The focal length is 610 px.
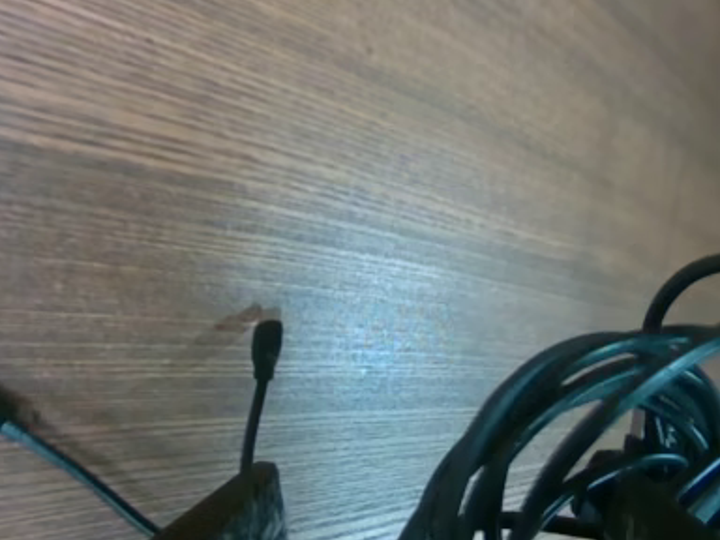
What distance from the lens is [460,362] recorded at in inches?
11.28

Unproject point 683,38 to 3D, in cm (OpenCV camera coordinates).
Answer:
(22.6, -16.3, 39.8)

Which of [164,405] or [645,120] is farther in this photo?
[645,120]

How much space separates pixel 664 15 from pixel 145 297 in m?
0.37

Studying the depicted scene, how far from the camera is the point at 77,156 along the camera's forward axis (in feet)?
0.61

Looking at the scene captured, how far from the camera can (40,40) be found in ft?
0.58

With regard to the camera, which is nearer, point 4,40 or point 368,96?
point 4,40

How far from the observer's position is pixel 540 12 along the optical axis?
0.994 feet

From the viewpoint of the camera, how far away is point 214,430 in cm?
21.5

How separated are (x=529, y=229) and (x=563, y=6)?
12.2 centimetres

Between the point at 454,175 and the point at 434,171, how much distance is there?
1.3cm

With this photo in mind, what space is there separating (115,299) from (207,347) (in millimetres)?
33

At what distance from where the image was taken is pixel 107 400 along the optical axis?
194mm

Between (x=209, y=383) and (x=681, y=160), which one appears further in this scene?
(x=681, y=160)

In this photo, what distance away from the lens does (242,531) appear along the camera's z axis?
0.08 m

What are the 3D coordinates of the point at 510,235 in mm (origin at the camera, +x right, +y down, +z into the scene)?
(77, -18, 302)

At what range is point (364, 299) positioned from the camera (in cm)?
25.0

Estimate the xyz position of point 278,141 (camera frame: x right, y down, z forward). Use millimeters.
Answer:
(-28, -45, 222)

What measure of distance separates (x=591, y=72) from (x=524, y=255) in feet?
0.39

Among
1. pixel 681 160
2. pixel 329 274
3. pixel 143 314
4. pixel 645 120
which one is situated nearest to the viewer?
pixel 143 314

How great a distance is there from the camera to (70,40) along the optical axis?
0.18 metres

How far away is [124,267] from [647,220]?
327mm

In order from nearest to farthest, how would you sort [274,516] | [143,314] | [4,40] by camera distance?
[274,516] → [4,40] → [143,314]
